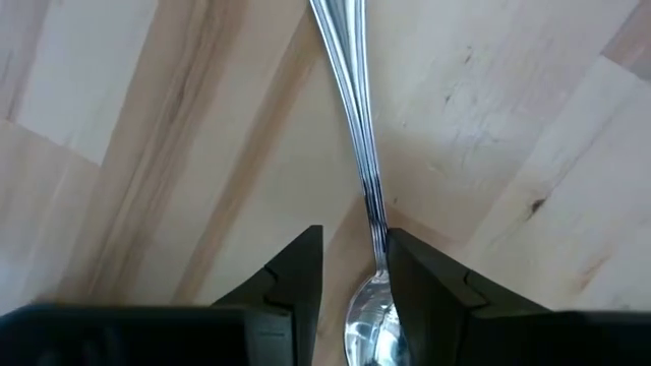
How far is the point at <306, 170> from where the picture was taken?
(a) 8.1 inches
(b) 4.5 inches
(c) 25.5 inches
(d) 14.3 inches
b
Checking: how far is the point at <295, 207> from my camera right now?
(a) 7.5 inches
(b) 4.7 inches
b
Where along the depth axis is the point at <130, 78>, counting from the camera?
(a) 1.9 inches
(b) 4.4 inches
(c) 2.9 inches
(d) 1.3 inches
b
